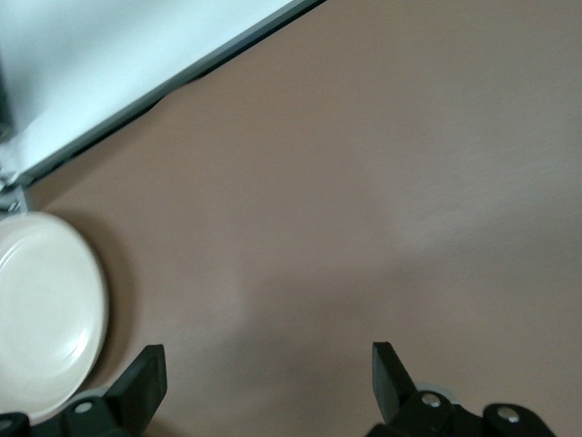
range to the cream plate at (36, 309) from gripper tips (mm) = 331
